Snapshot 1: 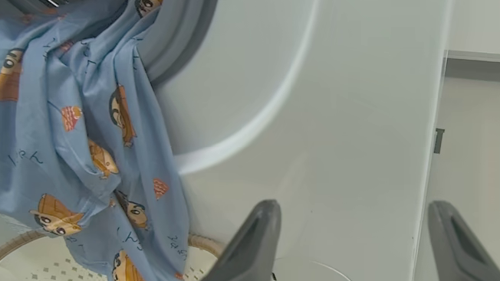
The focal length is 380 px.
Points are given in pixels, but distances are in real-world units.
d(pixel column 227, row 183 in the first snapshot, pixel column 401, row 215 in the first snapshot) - 16.0 centimetres.
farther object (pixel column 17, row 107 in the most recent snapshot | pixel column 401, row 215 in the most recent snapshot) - Pixel column 17, row 107 in the most recent snapshot.
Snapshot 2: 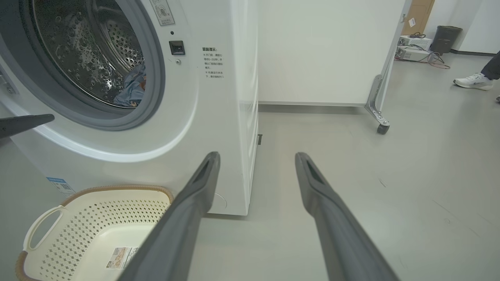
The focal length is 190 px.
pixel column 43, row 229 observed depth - 42.1 centimetres.
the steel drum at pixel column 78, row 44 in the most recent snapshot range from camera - 60.6 centimetres.
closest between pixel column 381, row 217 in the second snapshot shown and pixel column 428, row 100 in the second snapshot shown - Pixel column 381, row 217 in the second snapshot shown.
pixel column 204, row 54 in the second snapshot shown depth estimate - 29.8 centimetres.
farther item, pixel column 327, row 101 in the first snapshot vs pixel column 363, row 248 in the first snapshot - Pixel column 363, row 248 in the first snapshot.
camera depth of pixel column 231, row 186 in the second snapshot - 48.5 centimetres.
